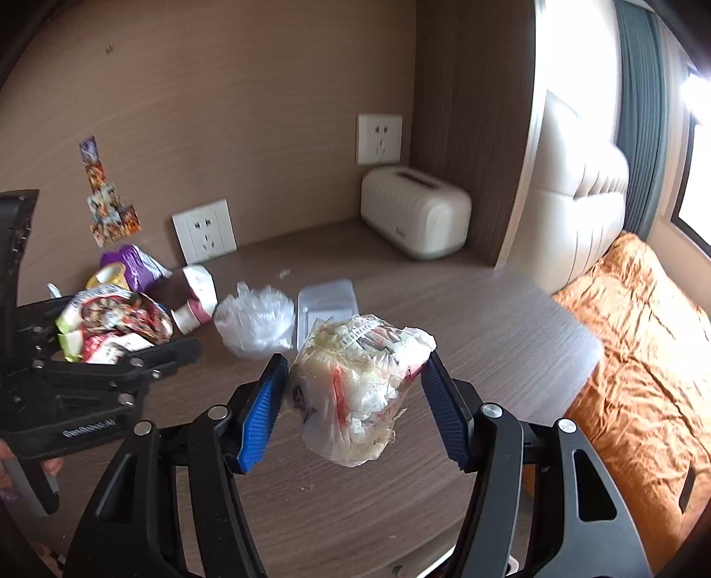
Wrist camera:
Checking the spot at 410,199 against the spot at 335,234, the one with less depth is the spot at 410,199.
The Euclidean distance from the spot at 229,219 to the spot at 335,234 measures 170 millimeters.
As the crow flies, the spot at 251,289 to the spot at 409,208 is 228 millimeters.
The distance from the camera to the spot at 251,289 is 326 millimeters.
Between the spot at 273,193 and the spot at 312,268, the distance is 137 millimeters.
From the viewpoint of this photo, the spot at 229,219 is 363 millimeters away.
